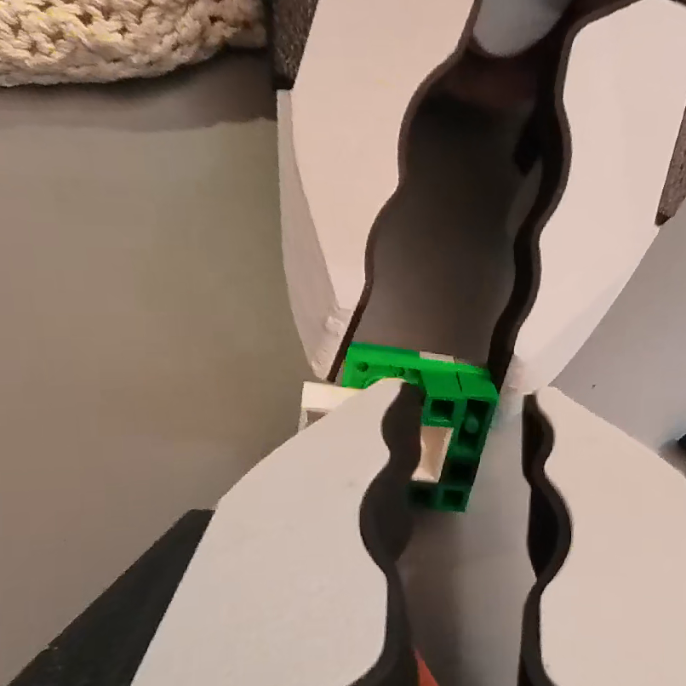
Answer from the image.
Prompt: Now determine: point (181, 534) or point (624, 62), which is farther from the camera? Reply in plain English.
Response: Point (624, 62) is farther.

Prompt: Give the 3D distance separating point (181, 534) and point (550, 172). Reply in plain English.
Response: Around 104 mm.

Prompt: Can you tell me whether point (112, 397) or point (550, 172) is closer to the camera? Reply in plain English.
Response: The nearer one is point (550, 172).

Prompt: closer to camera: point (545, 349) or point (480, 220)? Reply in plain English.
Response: Should be point (545, 349).

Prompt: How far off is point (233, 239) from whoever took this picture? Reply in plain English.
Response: It's roughly 212 mm from the lens.

